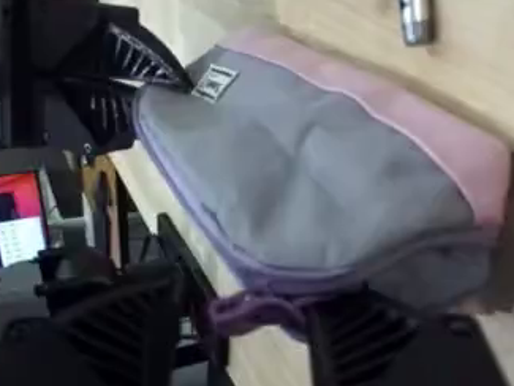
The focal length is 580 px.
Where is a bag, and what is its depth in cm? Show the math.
Position in the image: (336, 181)
Edges: (173, 190), (508, 151)
Size in pixels = √((508 - 173)² + (190 - 151)²) = 337 px
Real size ≈ 12.5 cm
Depth = focal length · real size / size in pixels = 580 · 12.5 / 337 = 21.5 cm
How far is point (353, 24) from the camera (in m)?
0.276
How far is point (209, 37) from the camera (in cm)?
45.0
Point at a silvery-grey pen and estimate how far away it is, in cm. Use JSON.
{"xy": [421, 24], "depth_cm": 22.3}
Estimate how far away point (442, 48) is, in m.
0.224
